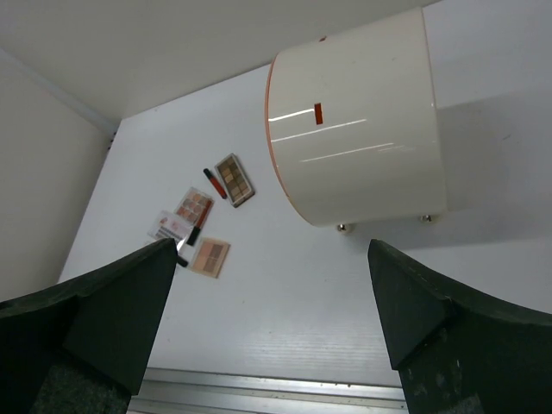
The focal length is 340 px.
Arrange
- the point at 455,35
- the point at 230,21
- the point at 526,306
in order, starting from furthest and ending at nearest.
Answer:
the point at 230,21 → the point at 455,35 → the point at 526,306

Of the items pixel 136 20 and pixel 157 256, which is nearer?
pixel 157 256

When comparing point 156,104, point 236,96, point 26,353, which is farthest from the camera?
point 156,104

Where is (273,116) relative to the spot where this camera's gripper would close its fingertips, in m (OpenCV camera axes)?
(-0.005, -0.112, 0.209)

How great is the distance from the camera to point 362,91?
32.1cm

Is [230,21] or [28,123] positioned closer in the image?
[230,21]

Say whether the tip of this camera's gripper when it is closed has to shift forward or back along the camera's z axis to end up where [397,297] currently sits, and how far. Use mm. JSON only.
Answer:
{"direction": "back", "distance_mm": 38}

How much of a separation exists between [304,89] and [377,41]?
0.084 metres

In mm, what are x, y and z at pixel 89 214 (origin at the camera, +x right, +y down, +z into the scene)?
(-525, 27, 907)

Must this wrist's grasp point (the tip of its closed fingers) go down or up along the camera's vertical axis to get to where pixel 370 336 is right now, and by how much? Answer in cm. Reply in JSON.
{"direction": "down", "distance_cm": 15.7}

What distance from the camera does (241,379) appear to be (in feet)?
1.655

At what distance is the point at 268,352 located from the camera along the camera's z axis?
0.503m

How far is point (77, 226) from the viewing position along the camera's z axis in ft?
3.124

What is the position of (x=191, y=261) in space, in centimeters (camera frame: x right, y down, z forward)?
(-17.7, 11.1, 65.3)

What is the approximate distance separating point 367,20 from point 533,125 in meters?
0.423

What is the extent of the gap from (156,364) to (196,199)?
324 mm

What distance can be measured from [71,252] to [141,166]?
0.923 ft

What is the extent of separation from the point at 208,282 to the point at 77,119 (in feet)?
2.463

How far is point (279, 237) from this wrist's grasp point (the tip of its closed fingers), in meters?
0.439

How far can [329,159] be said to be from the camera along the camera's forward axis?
1.124ft

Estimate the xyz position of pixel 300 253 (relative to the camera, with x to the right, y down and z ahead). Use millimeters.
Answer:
(28, 79, 554)

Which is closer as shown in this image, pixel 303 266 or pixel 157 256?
pixel 157 256

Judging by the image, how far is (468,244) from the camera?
17.45 inches

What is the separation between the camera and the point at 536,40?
1.754 feet

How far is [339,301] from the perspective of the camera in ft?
1.606

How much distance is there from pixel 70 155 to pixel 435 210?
100.6 cm

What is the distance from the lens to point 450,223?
1.531 ft
